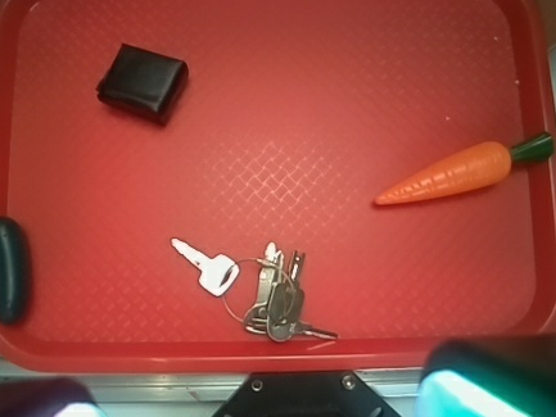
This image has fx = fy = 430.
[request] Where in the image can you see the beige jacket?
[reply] not visible
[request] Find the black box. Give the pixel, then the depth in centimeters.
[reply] column 143, row 82, 29.3 cm
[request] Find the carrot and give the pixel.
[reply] column 453, row 175
